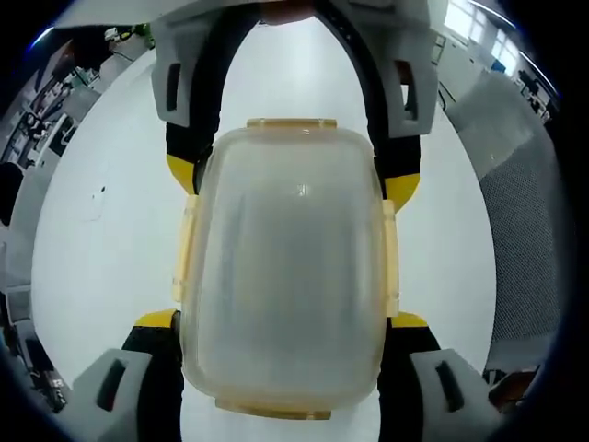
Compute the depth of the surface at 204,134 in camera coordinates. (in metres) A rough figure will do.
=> ~0.09 metres.
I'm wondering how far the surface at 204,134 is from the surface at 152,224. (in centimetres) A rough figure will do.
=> ~16 centimetres.
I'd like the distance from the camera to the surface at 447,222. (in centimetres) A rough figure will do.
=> ~16 centimetres.
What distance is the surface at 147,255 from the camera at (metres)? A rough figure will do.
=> ~0.17 metres.
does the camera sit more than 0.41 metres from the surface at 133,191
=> Nope.
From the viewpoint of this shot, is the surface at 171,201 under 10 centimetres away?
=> Nope.
